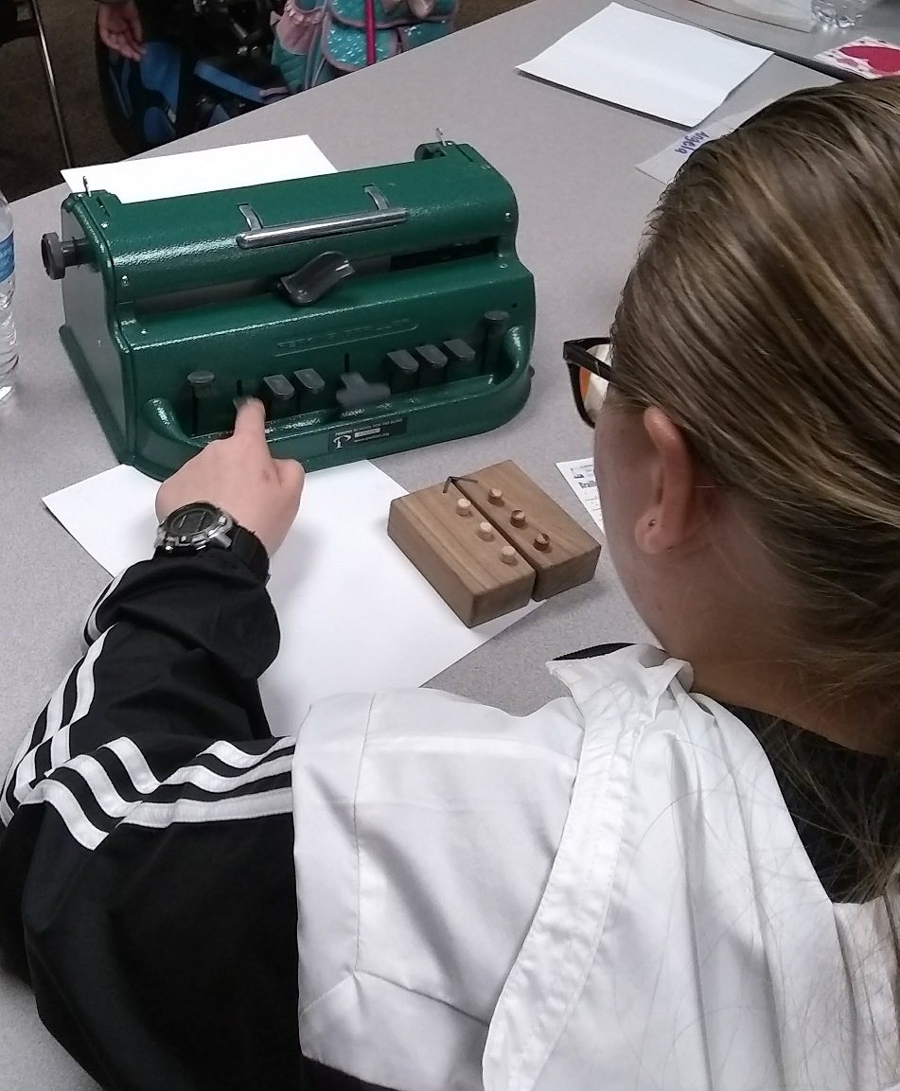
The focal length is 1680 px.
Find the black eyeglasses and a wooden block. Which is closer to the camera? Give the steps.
Black eyeglasses: pixel (588, 375), depth ≈ 84.6 cm
Wooden block: pixel (459, 554), depth ≈ 95.9 cm
Depths: 84.6 < 95.9
Answer: black eyeglasses
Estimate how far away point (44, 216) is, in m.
1.209
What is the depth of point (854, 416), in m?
0.654
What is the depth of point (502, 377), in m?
1.103
